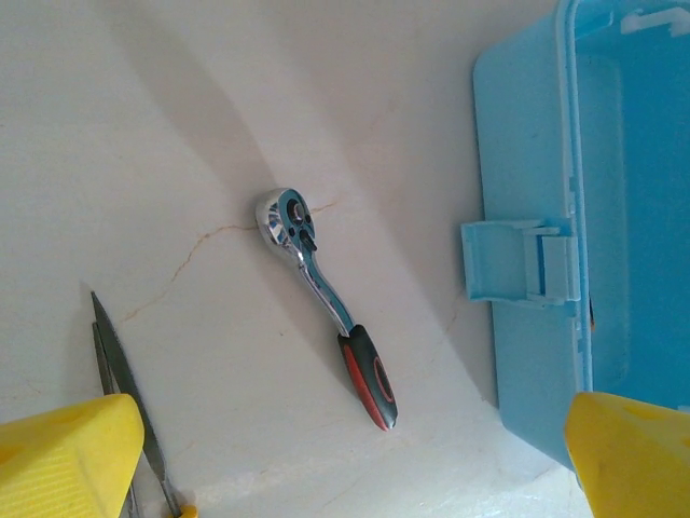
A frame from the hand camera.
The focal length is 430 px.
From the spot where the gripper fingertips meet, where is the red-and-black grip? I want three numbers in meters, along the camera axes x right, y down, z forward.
(0.009, 0.022, 0.129)

